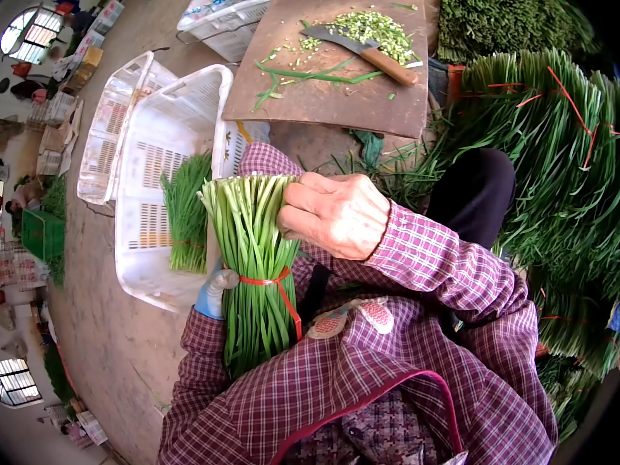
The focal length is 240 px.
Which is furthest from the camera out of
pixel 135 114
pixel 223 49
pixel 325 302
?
pixel 223 49

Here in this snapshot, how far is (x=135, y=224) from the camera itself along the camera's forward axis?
26.65 inches

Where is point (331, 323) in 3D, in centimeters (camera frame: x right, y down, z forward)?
(2.7, 10.7, 26.7)

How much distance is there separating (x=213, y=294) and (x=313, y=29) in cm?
55.8

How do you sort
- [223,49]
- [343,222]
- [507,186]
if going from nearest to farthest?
[343,222]
[507,186]
[223,49]

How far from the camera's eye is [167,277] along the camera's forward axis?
2.417ft

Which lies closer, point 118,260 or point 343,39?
point 343,39

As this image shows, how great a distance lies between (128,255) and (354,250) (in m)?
0.779

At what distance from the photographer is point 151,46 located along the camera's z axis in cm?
109.9

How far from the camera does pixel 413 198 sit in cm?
68.3

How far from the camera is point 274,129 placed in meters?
0.816

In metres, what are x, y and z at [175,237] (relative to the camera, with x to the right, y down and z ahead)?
(-0.525, 0.022, 0.828)

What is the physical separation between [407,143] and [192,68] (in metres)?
1.243

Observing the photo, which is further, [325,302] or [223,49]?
[223,49]

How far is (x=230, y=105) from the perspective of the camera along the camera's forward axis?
0.461 m

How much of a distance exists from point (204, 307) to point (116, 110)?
126.6 cm

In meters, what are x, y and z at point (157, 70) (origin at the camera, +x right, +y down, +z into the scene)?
(-0.621, -0.680, 0.667)

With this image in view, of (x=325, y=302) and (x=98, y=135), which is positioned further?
(x=98, y=135)

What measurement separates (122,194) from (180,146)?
344 mm

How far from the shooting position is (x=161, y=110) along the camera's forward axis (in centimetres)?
66.5

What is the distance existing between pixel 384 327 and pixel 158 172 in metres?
0.907

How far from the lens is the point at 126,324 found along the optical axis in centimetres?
108.9

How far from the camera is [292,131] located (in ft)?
2.623
